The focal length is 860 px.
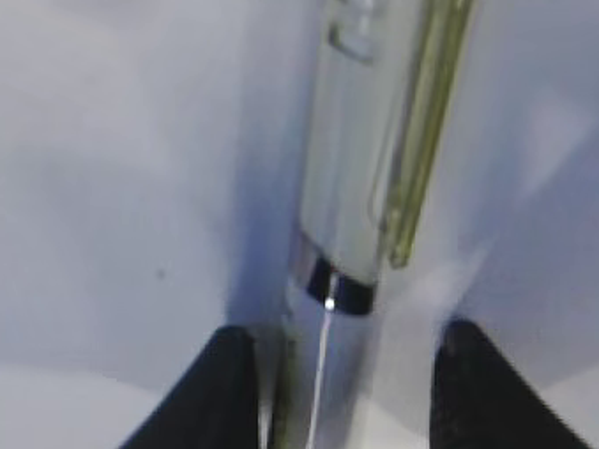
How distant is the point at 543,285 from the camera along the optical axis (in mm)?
112

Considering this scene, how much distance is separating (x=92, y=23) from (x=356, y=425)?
0.223 ft

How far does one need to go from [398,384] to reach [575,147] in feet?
0.143

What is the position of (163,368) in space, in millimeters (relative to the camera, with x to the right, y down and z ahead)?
(-20, 21, 129)

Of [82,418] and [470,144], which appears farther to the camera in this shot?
[82,418]

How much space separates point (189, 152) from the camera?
10.9cm

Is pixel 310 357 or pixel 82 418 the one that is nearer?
pixel 310 357

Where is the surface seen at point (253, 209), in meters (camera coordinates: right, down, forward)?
(-0.006, -0.002, 0.112)

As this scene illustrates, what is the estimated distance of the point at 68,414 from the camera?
0.449 ft

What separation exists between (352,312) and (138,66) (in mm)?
39

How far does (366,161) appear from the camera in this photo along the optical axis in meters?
0.096

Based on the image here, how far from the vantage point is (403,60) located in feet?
0.295

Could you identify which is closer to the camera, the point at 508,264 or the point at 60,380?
the point at 508,264

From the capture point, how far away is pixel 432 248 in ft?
0.366

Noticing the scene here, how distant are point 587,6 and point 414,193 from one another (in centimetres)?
2.9

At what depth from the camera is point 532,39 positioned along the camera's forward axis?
0.312ft

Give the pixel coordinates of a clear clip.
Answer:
[442, 43]

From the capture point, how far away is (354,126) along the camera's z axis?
0.094 meters
